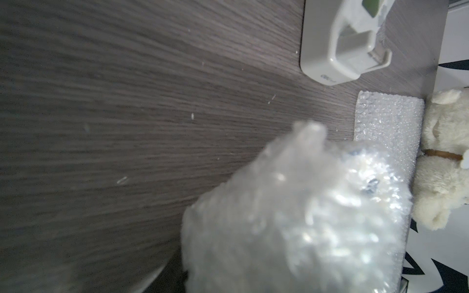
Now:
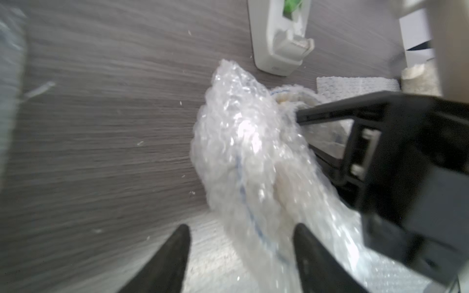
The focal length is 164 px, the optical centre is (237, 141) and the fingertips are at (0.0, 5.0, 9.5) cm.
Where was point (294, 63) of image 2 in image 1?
[351, 76]
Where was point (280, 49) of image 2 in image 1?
[346, 56]
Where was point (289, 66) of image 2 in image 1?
[343, 78]
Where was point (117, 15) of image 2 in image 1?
out of view
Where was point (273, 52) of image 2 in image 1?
[334, 57]
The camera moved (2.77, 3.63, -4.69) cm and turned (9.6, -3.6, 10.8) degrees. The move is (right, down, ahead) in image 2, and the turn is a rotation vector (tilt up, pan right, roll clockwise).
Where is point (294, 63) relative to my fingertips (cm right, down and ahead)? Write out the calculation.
Match in image 1: (351, 76)
Lens distortion: small
With the camera's turn undone = (351, 76) rotated by (-9.6, 3.6, -10.8) degrees = (348, 84)
Shift in x = 348 - 294 = 54 px
Pixels from centre = 348 - 237 = 111 px
Depth = (focal length * move right - pixels from centre * move ahead) / shift = (164 * 2.77 - 111 * (-4.69)) / 54 = (454.28 - (-520.59)) / 54 = 974.87 / 54 = 18.1 cm
Right of the camera ≈ 6.3 cm
Down from the camera ≈ -8.1 cm
From the fingertips = (right, down, depth) - fingertips = (6.3, -8.1, 18.1) - (0.0, 5.0, 9.5) = (6.3, -13.1, 8.6) cm
Between the fingers? no
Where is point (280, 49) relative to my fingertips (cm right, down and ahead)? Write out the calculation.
Match in image 1: (346, 56)
Lens distortion: small
With the camera's turn undone = (346, 56) rotated by (-9.6, 3.6, -10.8) degrees = (337, 67)
Shift in x = 337 - 280 = 57 px
Pixels from centre = 337 - 237 = 100 px
Depth = (focal length * move right - pixels from centre * move ahead) / shift = (164 * 2.77 - 100 * (-4.69)) / 57 = (454.28 - (-469)) / 57 = 923.28 / 57 = 16.2 cm
Right of the camera ≈ 4.2 cm
Down from the camera ≈ -8.6 cm
From the fingertips = (right, down, depth) - fingertips = (4.2, -8.6, 16.2) - (0.0, 5.0, 9.5) = (4.2, -13.6, 6.7) cm
Between the fingers? no
